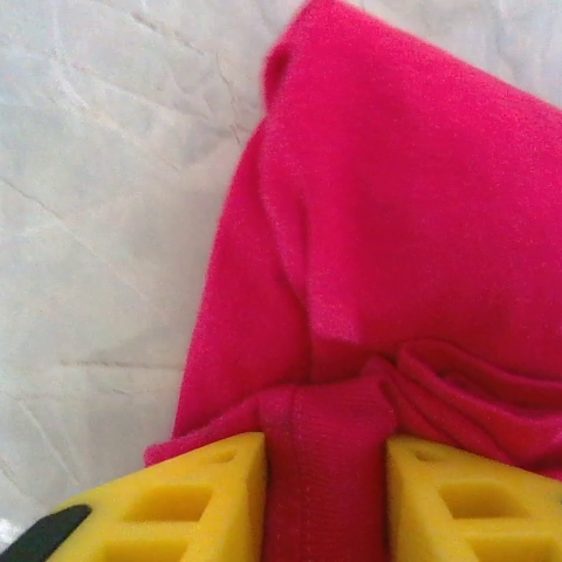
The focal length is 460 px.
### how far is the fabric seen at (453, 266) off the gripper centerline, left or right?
right: 0.028 metres

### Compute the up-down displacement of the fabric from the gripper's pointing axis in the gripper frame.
up: 0.032 metres

